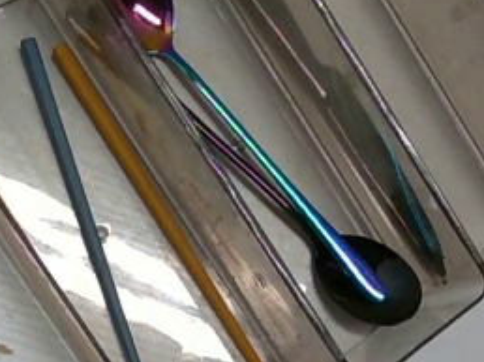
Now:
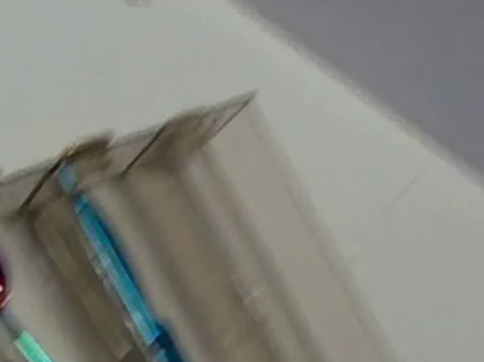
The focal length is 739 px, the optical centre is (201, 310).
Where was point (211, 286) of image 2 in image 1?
[427, 0]
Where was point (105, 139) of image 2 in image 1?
out of view
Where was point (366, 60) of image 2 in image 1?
out of view
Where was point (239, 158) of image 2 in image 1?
out of view
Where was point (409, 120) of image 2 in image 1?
out of view
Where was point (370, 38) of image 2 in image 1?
out of view
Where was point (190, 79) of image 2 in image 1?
out of view
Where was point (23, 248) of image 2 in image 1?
out of view
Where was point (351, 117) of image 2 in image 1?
out of view
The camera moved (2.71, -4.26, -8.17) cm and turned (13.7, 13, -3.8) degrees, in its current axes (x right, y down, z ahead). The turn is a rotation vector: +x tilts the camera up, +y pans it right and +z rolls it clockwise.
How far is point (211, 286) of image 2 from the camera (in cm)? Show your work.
In image 1: (427, 0)
Lens distortion: small
Corrected for the turn = (427, 0) rotated by (-13.7, -13, 3.8) degrees = (256, 210)
Shift in y = 210 - 286 = -76 px
Pixels from centre = 210 - 310 = -100 px
Depth = (focal length × move down - pixels from centre × move ahead) / shift = (739 × (-4.26) - (-100) × (-8.17)) / (-76) = (-3148.14 - 817) / (-76) = -3965.14 / (-76) = 52.2 cm
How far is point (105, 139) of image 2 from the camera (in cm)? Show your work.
In image 1: out of view, so can't triangulate
Depth by eye ≈ 44.4 cm
